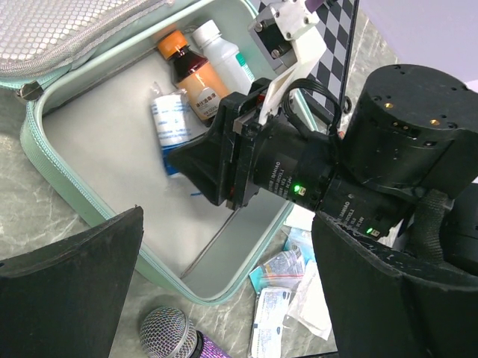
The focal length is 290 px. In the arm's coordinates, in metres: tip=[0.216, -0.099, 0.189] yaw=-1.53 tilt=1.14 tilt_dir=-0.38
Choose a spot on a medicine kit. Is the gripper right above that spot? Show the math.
Medicine kit: at (84, 63)
Spot straight below the gripper: (110, 210)
Offset right in the picture ≈ -0.050 m
Offset up in the picture ≈ 0.102 m
Picture right, in the arm's axes = (cos(yaw), sin(yaw)) = (cos(-1.53), sin(-1.53)) = (0.041, -0.999)
Picture up, in the arm's axes = (-sin(yaw), cos(yaw)) = (0.999, 0.041)
Move = offset right × picture right + offset up × picture up = -0.050 × (0.041, -0.999) + 0.102 × (0.999, 0.041) = (0.100, 0.054) m
Target = tip + move = (0.216, -0.099) + (0.100, 0.054) = (0.316, -0.045) m
Distance to move = √(0.100² + 0.054²) = 0.114 m
Lined up (within 0.02 m)? 0.114 ≥ 0.02, so no
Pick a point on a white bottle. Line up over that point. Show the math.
White bottle: at (222, 54)
Spot straight below the gripper: (110, 210)
Offset right in the picture ≈ 0.093 m
Offset up in the picture ≈ 0.174 m
Picture right, in the arm's axes = (cos(yaw), sin(yaw)) = (cos(-1.53), sin(-1.53)) = (0.041, -0.999)
Picture up, in the arm's axes = (-sin(yaw), cos(yaw)) = (0.999, 0.041)
Move = offset right × picture right + offset up × picture up = 0.093 × (0.041, -0.999) + 0.174 × (0.999, 0.041) = (0.178, -0.086) m
Target = tip + move = (0.216, -0.099) + (0.178, -0.086) = (0.394, -0.185) m
Distance to move = √(0.178² + (-0.086)²) = 0.198 m
Already lined up (within 0.02 m)? 0.198 ≥ 0.02, so no
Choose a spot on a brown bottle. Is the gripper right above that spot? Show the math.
Brown bottle: at (195, 74)
Spot straight below the gripper: (110, 210)
Offset right in the picture ≈ 0.060 m
Offset up in the picture ≈ 0.140 m
Picture right, in the arm's axes = (cos(yaw), sin(yaw)) = (cos(-1.53), sin(-1.53)) = (0.041, -0.999)
Picture up, in the arm's axes = (-sin(yaw), cos(yaw)) = (0.999, 0.041)
Move = offset right × picture right + offset up × picture up = 0.060 × (0.041, -0.999) + 0.140 × (0.999, 0.041) = (0.142, -0.054) m
Target = tip + move = (0.216, -0.099) + (0.142, -0.054) = (0.358, -0.153) m
Distance to move = √(0.142² + (-0.054)²) = 0.152 m
Lined up (within 0.02 m)? 0.152 ≥ 0.02, so no
